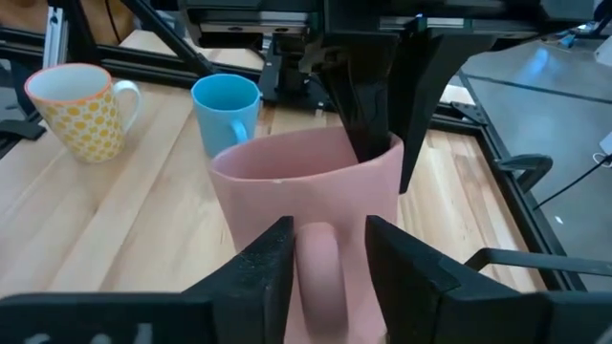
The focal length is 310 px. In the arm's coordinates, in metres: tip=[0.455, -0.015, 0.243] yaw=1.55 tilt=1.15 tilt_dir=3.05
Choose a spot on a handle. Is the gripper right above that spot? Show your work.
Handle: pixel (317, 252)
Going straight down, the gripper lands at: (333, 229)
Gap right in the picture ≈ -0.006 m
Gap up in the picture ≈ -0.011 m
Picture right, in the arm's axes = (cos(yaw), sin(yaw)) = (cos(1.55), sin(1.55)) = (0.021, 1.000)
Picture up, in the arm's axes = (-sin(yaw), cos(yaw)) = (-1.000, 0.021)
Move = gap right × picture right + gap up × picture up = -0.006 × (0.021, 1.000) + (-0.011) × (-1.000, 0.021) = (0.011, -0.006) m
Goal = tip + move = (0.455, -0.015) + (0.011, -0.006) = (0.466, -0.021) m
Length of the move = √(0.011² + (-0.006)²) = 0.013 m
Lined up (within 0.02 m)? 0.013 < 0.02, so yes
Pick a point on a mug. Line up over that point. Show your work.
Mug: pixel (71, 90)
Going straight down, the gripper lands at: (333, 229)
Gap right in the picture ≈ -0.288 m
Gap up in the picture ≈ 0.284 m
Picture right, in the arm's axes = (cos(yaw), sin(yaw)) = (cos(1.55), sin(1.55)) = (0.021, 1.000)
Picture up, in the arm's axes = (-sin(yaw), cos(yaw)) = (-1.000, 0.021)
Move = gap right × picture right + gap up × picture up = -0.288 × (0.021, 1.000) + 0.284 × (-1.000, 0.021) = (-0.290, -0.282) m
Goal = tip + move = (0.455, -0.015) + (-0.290, -0.282) = (0.165, -0.297) m
Length of the move = √((-0.290)² + (-0.282)²) = 0.405 m
Lined up already (within 0.02 m)? 0.405 ≥ 0.02, so no
